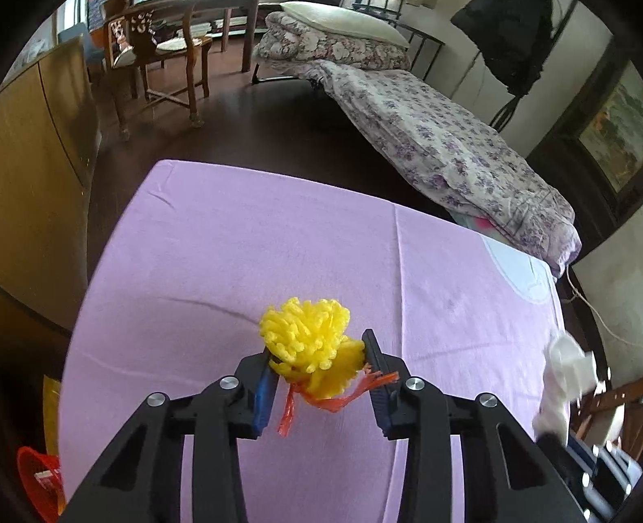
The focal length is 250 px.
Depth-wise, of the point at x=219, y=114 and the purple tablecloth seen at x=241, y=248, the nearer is the purple tablecloth seen at x=241, y=248.
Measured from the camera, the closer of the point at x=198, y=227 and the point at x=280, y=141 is the point at x=198, y=227.
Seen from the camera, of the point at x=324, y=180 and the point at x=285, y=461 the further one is the point at x=324, y=180.
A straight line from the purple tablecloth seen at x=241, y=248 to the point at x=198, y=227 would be 3.7 centimeters long.
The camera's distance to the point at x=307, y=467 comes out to 10.2 centimeters.
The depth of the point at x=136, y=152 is 83.4 centimeters.
